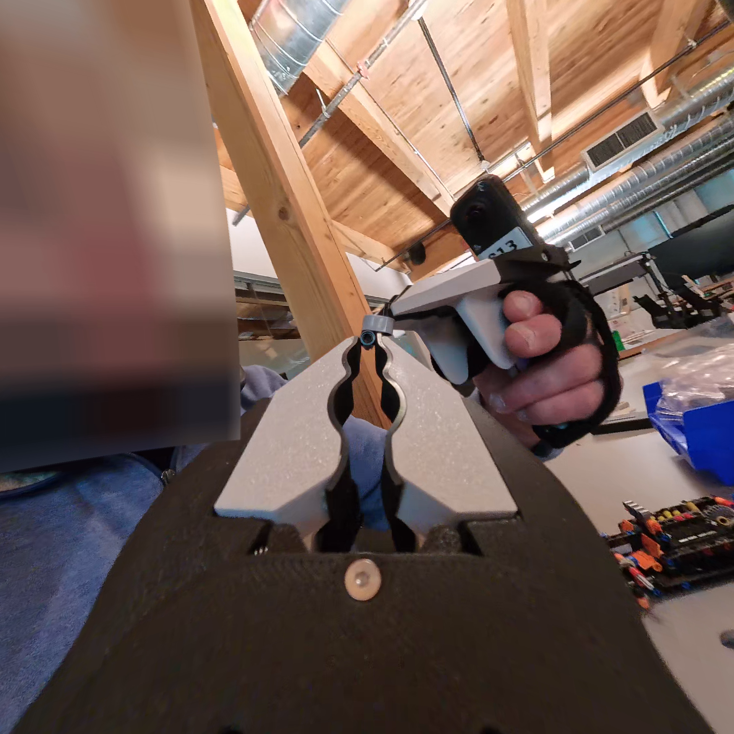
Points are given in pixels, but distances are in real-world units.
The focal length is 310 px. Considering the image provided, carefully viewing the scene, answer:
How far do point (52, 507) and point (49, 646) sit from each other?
0.08 meters

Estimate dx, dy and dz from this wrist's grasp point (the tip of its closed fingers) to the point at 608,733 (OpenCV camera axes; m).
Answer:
(0.028, 0.058, -0.116)

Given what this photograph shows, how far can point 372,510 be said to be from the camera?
0.45 metres

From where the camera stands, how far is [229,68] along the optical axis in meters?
0.95

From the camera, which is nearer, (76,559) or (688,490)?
(76,559)

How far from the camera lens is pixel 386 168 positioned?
345.3cm

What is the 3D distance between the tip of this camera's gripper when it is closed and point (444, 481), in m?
0.09

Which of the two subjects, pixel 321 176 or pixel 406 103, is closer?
pixel 406 103

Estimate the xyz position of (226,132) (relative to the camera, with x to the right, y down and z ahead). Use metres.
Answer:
(-0.460, -0.770, 1.011)

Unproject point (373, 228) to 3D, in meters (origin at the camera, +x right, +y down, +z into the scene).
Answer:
(0.092, -2.019, 4.474)

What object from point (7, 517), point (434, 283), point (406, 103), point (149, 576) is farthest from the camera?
point (406, 103)

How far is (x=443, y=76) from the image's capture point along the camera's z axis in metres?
2.63

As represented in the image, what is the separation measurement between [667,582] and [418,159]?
3.90 m

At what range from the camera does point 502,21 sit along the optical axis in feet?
8.02

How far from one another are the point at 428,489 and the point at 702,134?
6592 millimetres

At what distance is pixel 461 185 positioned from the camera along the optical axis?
4277mm

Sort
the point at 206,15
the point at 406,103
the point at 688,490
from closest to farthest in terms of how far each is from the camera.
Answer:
the point at 688,490, the point at 206,15, the point at 406,103

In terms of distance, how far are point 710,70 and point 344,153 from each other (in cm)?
404.5

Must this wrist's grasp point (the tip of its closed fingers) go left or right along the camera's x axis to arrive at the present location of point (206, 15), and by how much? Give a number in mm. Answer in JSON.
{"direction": "left", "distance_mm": 508}

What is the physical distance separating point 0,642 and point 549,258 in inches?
15.06

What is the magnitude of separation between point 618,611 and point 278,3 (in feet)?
6.65

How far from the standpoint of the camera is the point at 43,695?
0.04 metres

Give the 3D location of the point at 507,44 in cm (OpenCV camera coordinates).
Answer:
(121.0, -276.7, 264.6)

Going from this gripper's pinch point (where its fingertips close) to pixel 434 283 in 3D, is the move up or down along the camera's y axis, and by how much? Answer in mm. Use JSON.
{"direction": "up", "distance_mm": 28}

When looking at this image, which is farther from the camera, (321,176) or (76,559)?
(321,176)

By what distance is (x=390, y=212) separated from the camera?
4.30 meters

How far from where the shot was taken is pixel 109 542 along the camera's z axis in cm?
22.3
